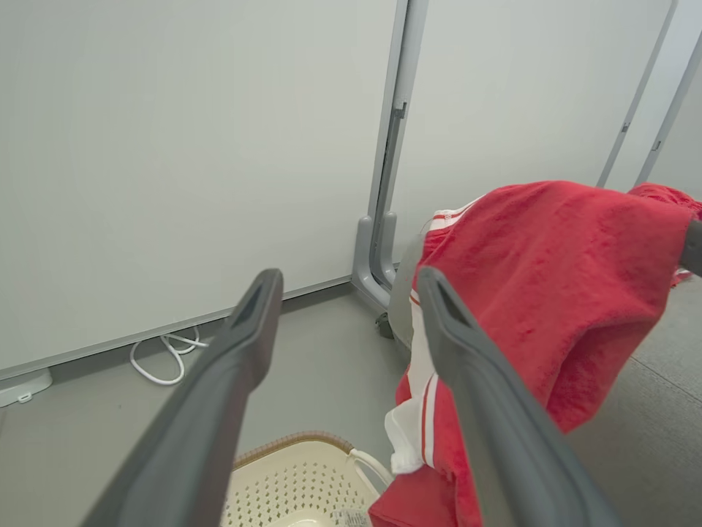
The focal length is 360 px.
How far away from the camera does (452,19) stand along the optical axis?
0.71m

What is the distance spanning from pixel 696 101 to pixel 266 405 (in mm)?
1568

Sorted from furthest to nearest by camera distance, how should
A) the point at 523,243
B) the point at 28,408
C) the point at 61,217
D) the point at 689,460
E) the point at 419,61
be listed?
the point at 419,61
the point at 28,408
the point at 61,217
the point at 689,460
the point at 523,243

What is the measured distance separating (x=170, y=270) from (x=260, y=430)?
1.060ft

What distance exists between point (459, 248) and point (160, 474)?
0.23m

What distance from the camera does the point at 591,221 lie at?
0.18m

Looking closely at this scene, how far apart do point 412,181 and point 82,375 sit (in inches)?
31.68

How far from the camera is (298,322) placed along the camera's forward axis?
862 millimetres

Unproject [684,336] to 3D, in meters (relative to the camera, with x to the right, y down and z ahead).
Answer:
(0.356, 0.078, 0.360)

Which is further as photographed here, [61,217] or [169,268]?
[169,268]

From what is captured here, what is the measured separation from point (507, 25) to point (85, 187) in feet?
2.97

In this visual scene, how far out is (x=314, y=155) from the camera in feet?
2.29

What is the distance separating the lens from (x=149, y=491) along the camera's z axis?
0.171ft

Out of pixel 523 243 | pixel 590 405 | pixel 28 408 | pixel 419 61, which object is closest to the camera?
pixel 590 405

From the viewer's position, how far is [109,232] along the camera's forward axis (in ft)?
1.85

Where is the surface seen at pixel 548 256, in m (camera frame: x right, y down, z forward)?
(0.113, -0.004, 0.200)

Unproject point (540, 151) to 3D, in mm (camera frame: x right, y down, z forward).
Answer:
(588, -346, 1074)

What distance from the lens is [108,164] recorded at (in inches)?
20.48

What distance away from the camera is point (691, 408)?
0.31m

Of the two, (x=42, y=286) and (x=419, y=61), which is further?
(x=419, y=61)

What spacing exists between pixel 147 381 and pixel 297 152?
515 millimetres

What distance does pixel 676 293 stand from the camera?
0.42m

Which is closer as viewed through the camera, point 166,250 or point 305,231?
point 166,250
